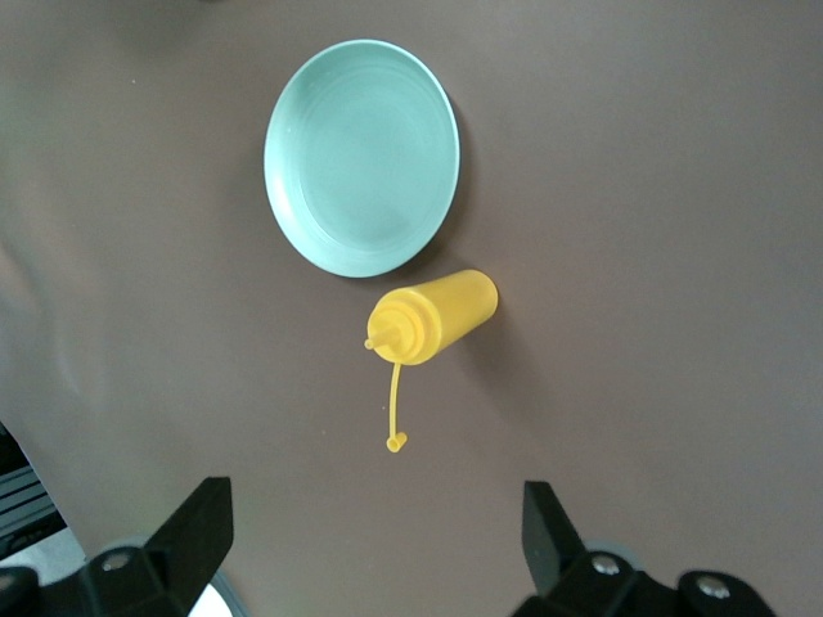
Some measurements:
The mint-green plate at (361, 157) lies to the gripper's left.
The side offset from the fingertips to the yellow squeeze bottle works out to 0.6 inches to the right.
Counting only the direction the gripper points, the yellow squeeze bottle is ahead of the jaw tips by 5.1 inches.
